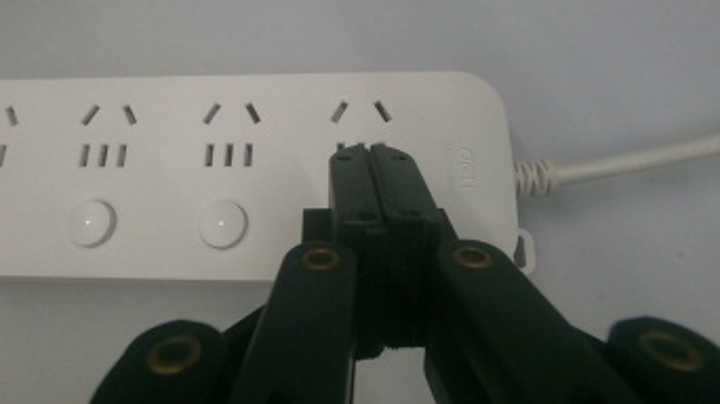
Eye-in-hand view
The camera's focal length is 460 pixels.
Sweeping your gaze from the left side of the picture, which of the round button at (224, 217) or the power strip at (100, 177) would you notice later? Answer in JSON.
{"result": "the round button"}
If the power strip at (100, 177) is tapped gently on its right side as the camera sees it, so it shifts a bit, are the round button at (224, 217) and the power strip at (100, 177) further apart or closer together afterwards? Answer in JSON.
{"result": "further apart"}
